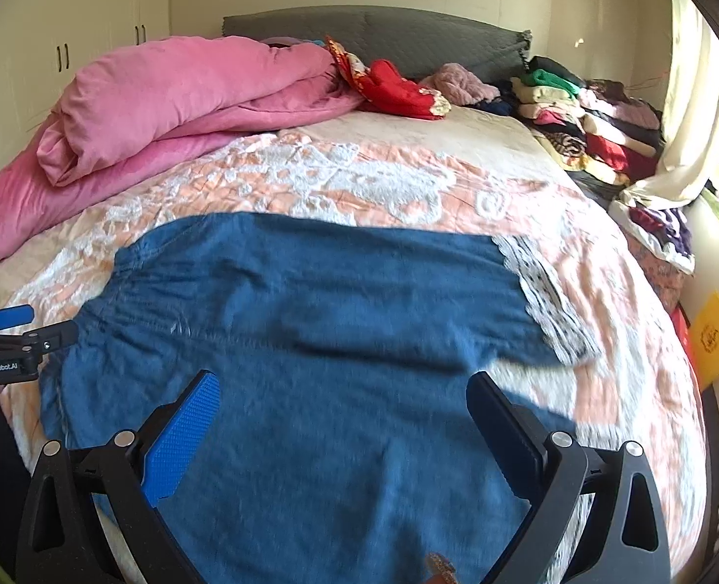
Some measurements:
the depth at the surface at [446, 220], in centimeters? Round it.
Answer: 39cm
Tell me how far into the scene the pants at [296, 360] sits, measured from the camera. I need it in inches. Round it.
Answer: 8in
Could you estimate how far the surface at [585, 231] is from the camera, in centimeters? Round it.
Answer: 43cm
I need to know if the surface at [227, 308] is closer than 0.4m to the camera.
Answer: Yes
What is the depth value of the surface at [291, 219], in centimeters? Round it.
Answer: 33cm
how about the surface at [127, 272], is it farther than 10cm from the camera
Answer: Yes
